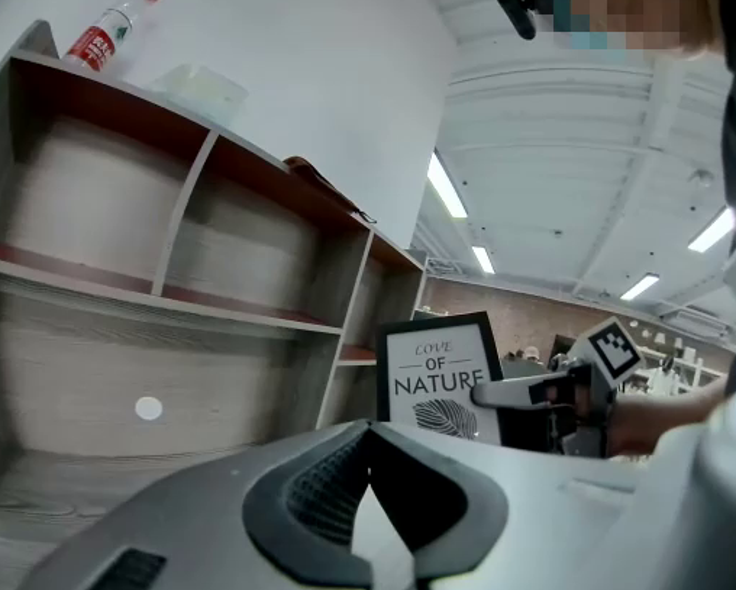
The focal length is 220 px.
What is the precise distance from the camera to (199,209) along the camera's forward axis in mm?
306

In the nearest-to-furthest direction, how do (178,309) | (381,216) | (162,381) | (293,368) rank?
1. (178,309)
2. (162,381)
3. (293,368)
4. (381,216)

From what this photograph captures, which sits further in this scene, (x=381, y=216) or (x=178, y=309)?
(x=381, y=216)

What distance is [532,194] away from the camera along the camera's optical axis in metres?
2.148

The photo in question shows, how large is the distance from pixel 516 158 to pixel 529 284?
10.111 feet

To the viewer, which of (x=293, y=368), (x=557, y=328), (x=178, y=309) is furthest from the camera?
(x=557, y=328)

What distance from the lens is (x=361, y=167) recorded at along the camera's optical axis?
0.566m

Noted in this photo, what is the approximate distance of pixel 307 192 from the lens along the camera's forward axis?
1.097 feet

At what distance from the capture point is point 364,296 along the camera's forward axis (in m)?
0.660

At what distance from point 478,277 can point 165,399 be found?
512.0 centimetres

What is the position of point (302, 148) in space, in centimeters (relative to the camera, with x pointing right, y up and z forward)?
(-14.2, 32.6, 42.9)

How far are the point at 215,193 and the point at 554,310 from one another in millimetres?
5259

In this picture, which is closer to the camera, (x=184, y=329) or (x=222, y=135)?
(x=222, y=135)

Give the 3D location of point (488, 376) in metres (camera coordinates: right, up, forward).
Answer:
(0.147, -0.096, 0.236)

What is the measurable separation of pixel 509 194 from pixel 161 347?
10.488ft

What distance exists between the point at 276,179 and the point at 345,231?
0.195 m

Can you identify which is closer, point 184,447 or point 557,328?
point 184,447

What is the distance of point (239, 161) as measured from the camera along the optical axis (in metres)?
0.269

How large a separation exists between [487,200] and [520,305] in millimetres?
2628

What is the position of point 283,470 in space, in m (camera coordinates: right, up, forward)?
(-0.028, -0.058, 0.057)

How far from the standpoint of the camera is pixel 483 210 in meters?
2.829

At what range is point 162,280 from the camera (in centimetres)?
19.2

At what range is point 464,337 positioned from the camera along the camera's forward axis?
27.3 cm
